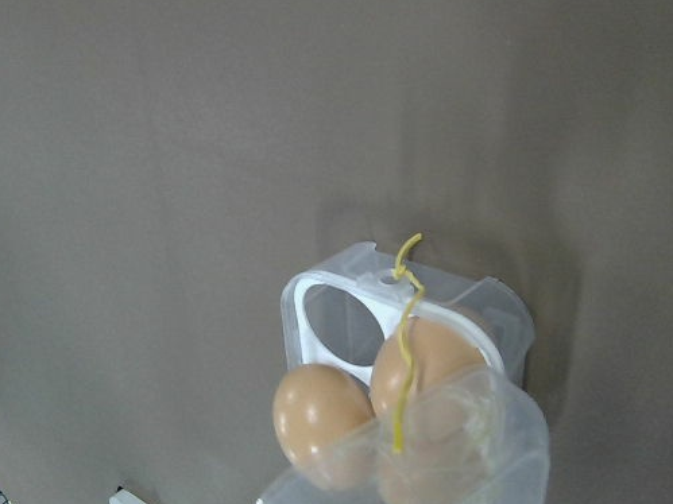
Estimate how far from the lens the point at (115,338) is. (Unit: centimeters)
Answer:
Its depth is about 48.2 cm.
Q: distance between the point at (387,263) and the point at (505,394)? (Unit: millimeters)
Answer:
Close to 84 mm.
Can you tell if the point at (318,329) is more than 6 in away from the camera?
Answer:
yes
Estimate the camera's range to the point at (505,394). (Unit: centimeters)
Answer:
Roughly 18.9 cm from the viewpoint.
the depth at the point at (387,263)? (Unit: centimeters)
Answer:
25.7 cm, roughly.
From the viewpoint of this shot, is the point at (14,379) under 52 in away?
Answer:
yes
